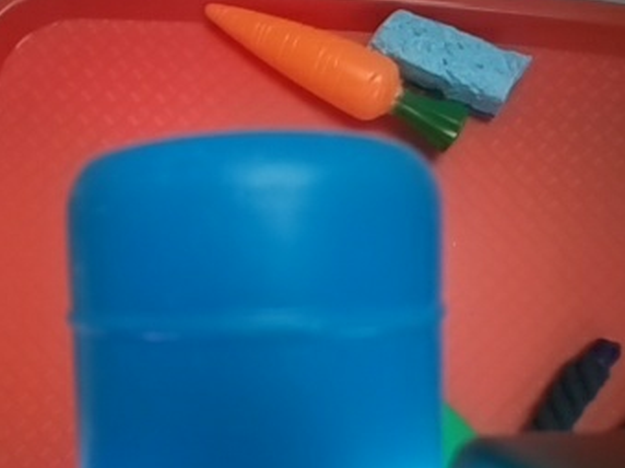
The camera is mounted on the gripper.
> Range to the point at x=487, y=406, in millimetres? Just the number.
261
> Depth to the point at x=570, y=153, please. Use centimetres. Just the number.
28.7
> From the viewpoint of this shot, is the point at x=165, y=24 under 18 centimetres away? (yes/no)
no
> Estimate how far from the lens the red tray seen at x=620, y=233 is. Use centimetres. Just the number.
28.3
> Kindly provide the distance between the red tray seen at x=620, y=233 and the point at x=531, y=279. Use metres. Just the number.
0.048
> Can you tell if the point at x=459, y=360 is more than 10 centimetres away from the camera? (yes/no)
yes
